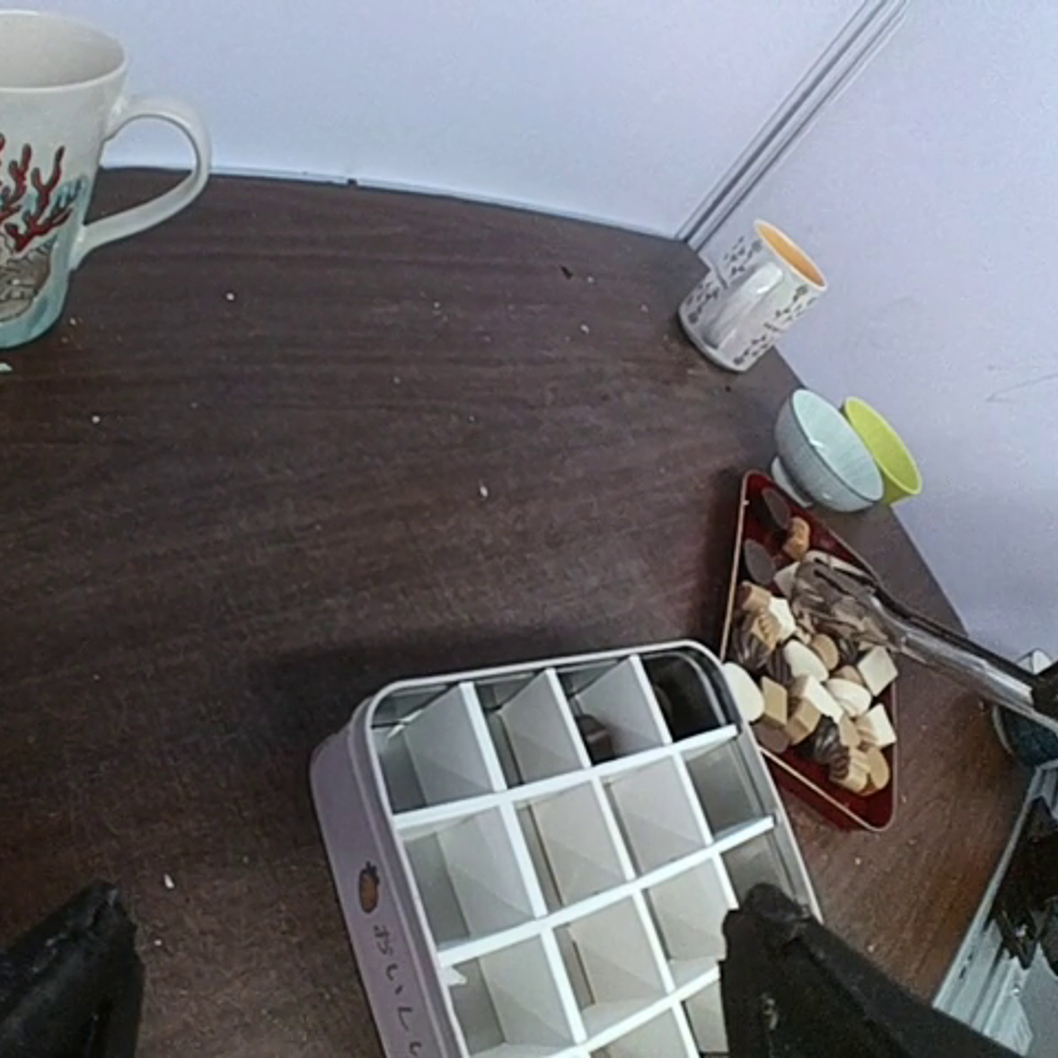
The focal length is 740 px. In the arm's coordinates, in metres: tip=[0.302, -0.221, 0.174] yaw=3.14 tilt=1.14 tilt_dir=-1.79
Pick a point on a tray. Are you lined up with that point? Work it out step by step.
Tray: pixel (849, 810)
Going straight down, the gripper lands at: (220, 987)
Error right in the image: about 0.363 m
Error up in the image: about 0.100 m
Image right, in the arm's axes = (cos(yaw), sin(yaw)) = (cos(3.14), sin(3.14)) = (-1.000, 0.002)
Image up, in the arm's axes = (-sin(yaw), cos(yaw)) = (-0.002, -1.000)
Move = error right * image right + error up * image up = 0.363 * (-1.000, 0.002) + 0.100 * (-0.002, -1.000) = (-0.363, -0.099) m
Target = tip + move = (0.302, -0.221) + (-0.363, -0.099) = (-0.061, -0.320) m
Length of the move = sqrt((-0.363)^2 + (-0.099)^2) = 0.376 m
Lined up (within 0.02 m)? 0.376 >= 0.02, so no
